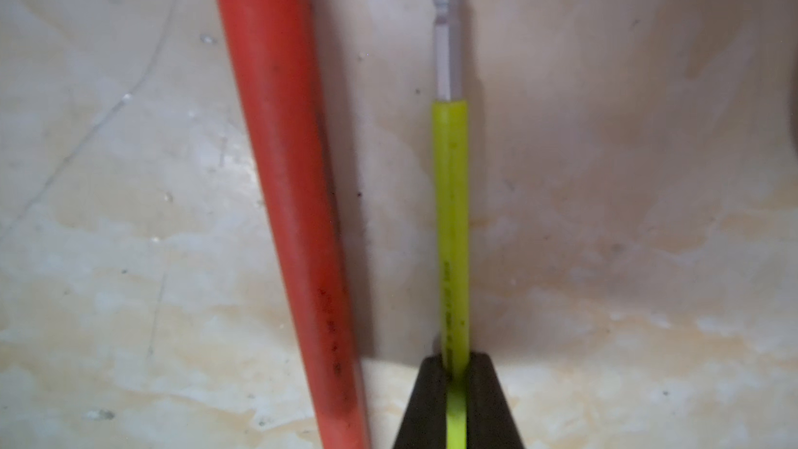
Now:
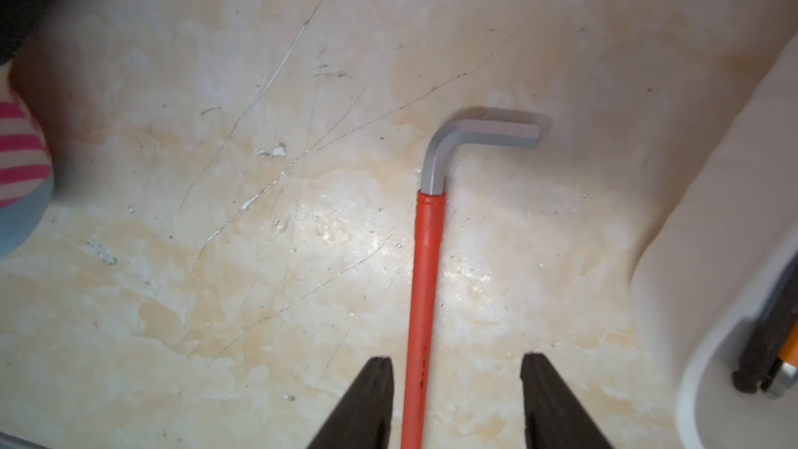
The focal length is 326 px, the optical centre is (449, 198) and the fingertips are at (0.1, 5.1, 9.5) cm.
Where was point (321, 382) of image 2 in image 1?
[152, 381]
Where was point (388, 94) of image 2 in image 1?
out of view
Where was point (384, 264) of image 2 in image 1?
[190, 105]
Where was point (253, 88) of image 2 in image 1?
out of view
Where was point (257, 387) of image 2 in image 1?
[27, 406]
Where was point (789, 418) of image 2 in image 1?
out of view
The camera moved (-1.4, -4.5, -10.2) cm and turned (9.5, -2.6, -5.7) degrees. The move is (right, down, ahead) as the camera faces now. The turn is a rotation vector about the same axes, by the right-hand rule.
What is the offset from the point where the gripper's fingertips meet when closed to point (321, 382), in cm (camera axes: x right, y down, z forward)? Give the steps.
Match in image 1: (152, 381)
Lens distortion: small
Without the rotation = (152, 381) rotated by (-9.5, 2.6, 5.7) degrees = (129, 416)
Parallax in x = 129 - 321 = -192 px
Pixels from centre = 129 - 449 = -320 px
Depth = (focal length * move right - pixels from centre * move ahead) / parallax = (326 * (-1.4) - (-320) * (-10.2)) / (-192) = (-456.4 - 3264) / (-192) = -3720.4 / (-192) = 19.4 cm
Right of the camera ~ -7.7 cm
Down from the camera ~ 10.2 cm
Offset = (right, down, depth) - fingertips = (-7.7, 10.2, 19.4) - (0.1, 5.1, 9.5) = (-7.8, 5.1, 9.9) cm
Would the fingertips close on that exact spot? no
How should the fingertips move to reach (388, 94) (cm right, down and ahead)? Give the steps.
Match in image 1: out of view, so can't triangulate
Estimated depth ~ 15.1 cm
Right of the camera ~ -2.9 cm
Down from the camera ~ -4.5 cm
Offset = (right, down, depth) - fingertips = (-2.9, -4.5, 15.1) - (0.1, 5.1, 9.5) = (-3.0, -9.6, 5.6) cm
Would the fingertips close on that exact spot? no
